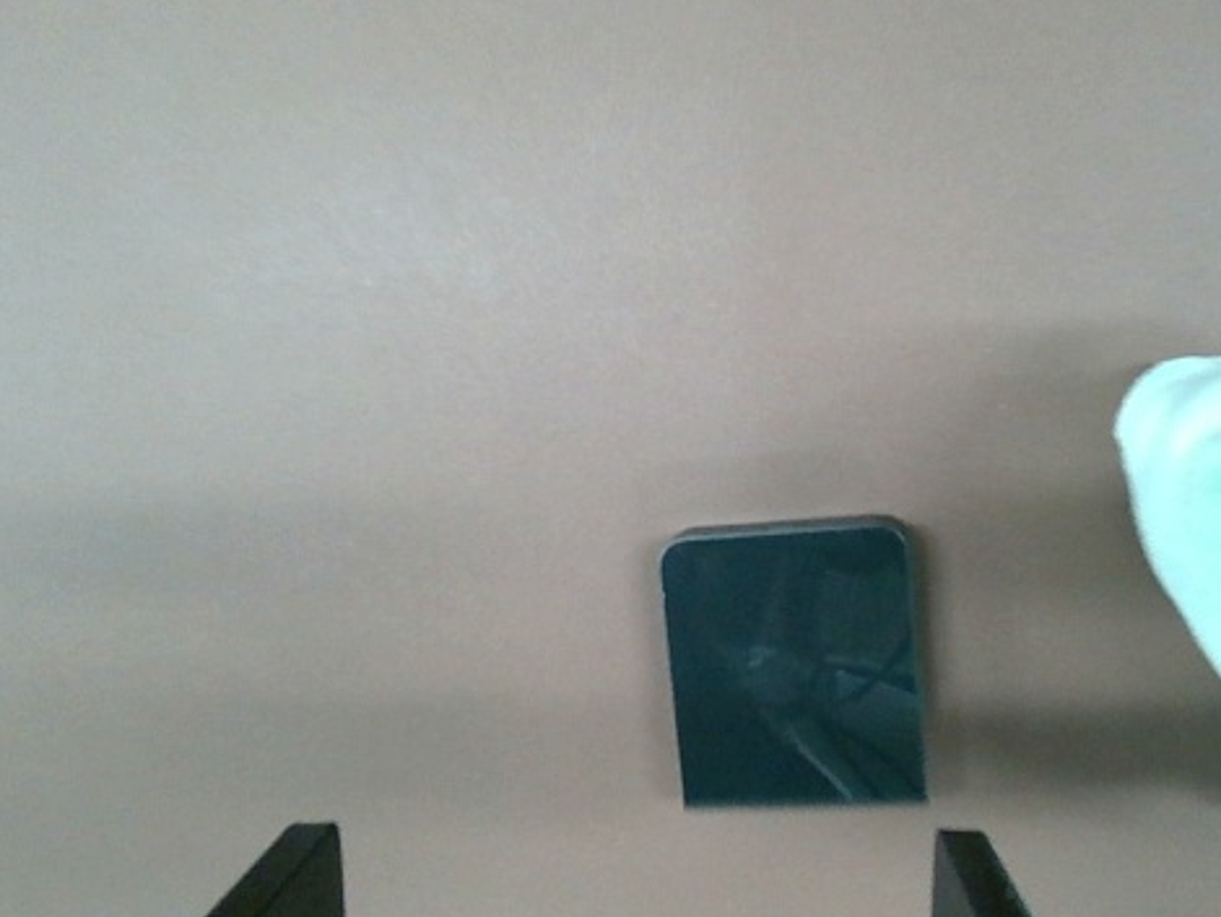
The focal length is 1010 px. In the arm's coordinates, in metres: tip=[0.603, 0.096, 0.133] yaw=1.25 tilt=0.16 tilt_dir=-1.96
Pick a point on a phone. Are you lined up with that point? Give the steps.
Phone: at (796, 666)
Going straight down, the gripper lands at: (744, 645)
Error right in the image ≈ 0.015 m
Error up in the image ≈ -0.005 m
Image right, in the arm's axes = (cos(yaw), sin(yaw)) = (cos(1.25), sin(1.25)) = (0.315, 0.949)
Image up, in the arm's axes = (-sin(yaw), cos(yaw)) = (-0.949, 0.315)
Move = error right * image right + error up * image up = 0.015 * (0.315, 0.949) + (-0.005) * (-0.949, 0.315) = (0.009, 0.013) m
Goal = tip + move = (0.603, 0.096) + (0.009, 0.013) = (0.612, 0.109) m
Length of the move = sqrt(0.009^2 + 0.013^2) = 0.016 m
Lined up (within 0.02 m)? 0.016 < 0.02, so yes
